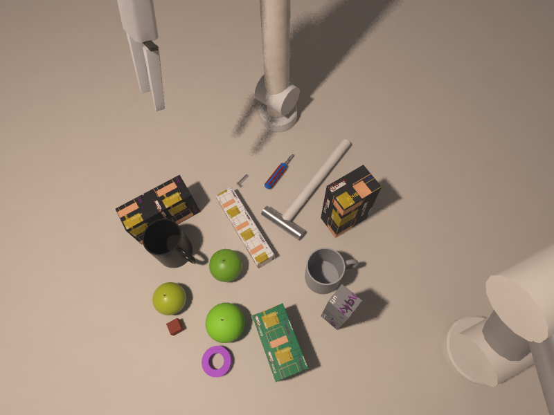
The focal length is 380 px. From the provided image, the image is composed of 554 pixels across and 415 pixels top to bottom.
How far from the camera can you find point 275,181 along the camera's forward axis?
96.1 cm

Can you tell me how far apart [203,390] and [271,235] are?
0.36 m

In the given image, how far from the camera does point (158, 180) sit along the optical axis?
0.99 metres

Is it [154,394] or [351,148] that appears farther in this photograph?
[351,148]

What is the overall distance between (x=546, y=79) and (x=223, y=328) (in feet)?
3.60

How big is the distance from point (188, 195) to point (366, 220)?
0.42 meters

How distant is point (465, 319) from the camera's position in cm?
79.2

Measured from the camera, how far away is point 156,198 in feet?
2.82

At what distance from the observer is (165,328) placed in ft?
2.75

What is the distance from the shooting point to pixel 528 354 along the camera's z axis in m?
0.64

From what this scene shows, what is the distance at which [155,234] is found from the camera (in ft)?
2.85

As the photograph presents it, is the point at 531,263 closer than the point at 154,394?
Yes

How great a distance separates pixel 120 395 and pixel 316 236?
53.7 centimetres

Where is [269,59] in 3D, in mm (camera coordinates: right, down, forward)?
(-16, -323, 832)

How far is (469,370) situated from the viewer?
0.75m

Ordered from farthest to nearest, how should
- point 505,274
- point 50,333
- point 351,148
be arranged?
point 351,148, point 50,333, point 505,274

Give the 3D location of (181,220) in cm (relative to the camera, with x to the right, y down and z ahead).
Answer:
(-23.3, 3.3, 93.0)
